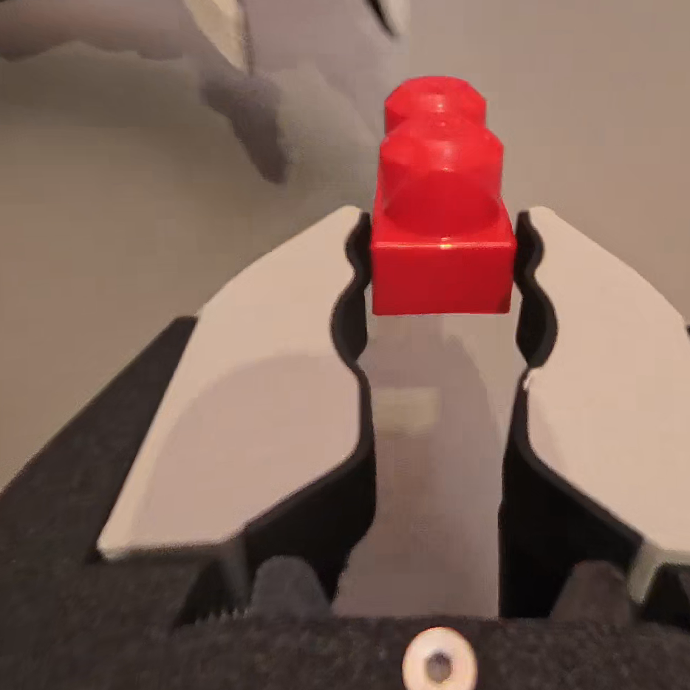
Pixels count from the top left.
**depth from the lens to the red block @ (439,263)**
Close to 4.8 in.

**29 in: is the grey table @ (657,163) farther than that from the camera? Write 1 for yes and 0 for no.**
0

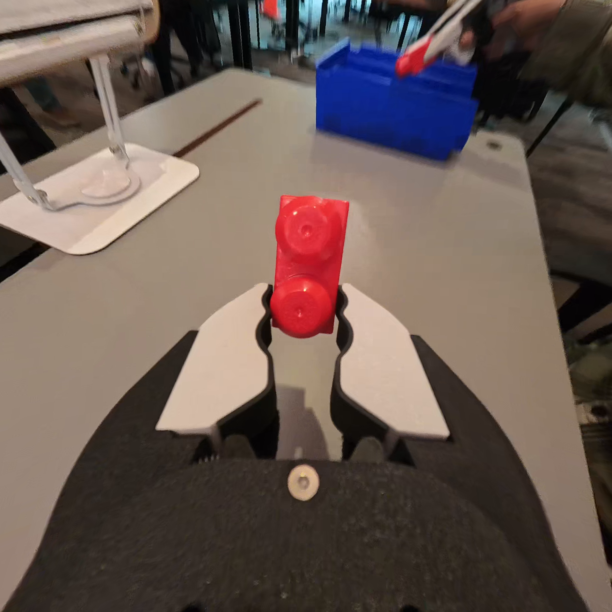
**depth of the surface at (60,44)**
Close to 9.0 in.

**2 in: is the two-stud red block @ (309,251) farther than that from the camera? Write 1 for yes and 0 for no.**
1

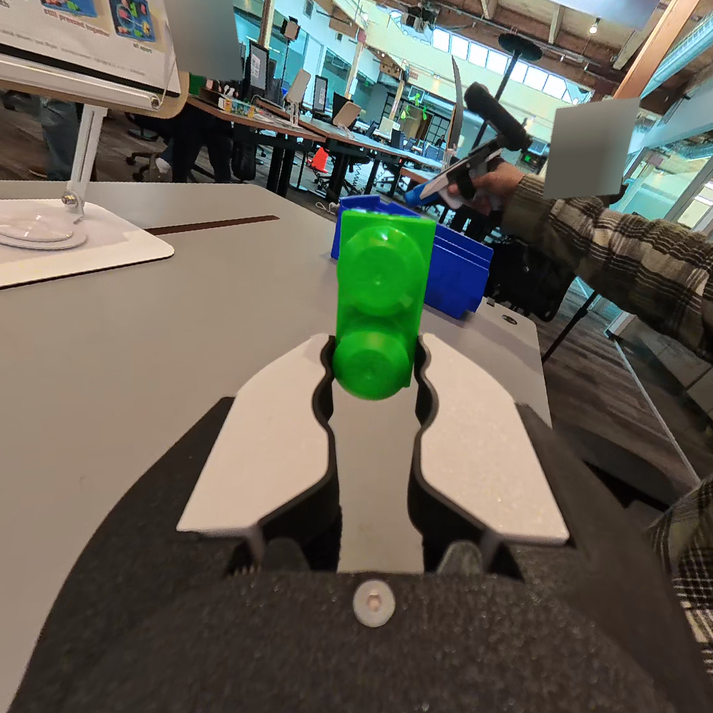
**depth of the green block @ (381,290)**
Close to 4.1 in.

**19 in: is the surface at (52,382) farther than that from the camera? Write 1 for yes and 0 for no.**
0

